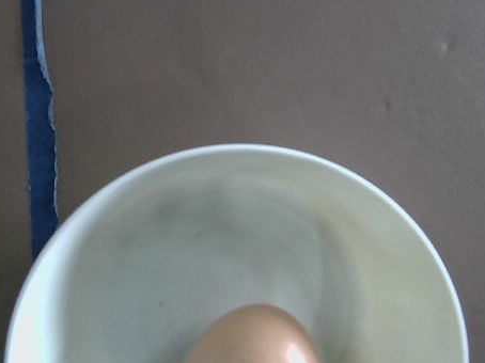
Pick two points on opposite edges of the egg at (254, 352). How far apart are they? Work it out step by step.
Actual span ≈ 4.1 cm
Edge pixels: (190, 352), (316, 352)
Span in the image = 316 - 190 = 126 px
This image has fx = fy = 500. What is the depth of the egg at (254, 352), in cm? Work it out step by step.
Depth = focal length · actual span / span in the image = 500 · 4.1 / 126 = 16.3 cm
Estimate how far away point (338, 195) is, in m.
0.162
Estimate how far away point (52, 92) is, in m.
0.169
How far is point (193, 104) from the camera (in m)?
0.171
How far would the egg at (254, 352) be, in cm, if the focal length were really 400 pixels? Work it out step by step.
Depth = focal length · actual span / span in the image = 400 · 4.1 / 126 = 13.0 cm
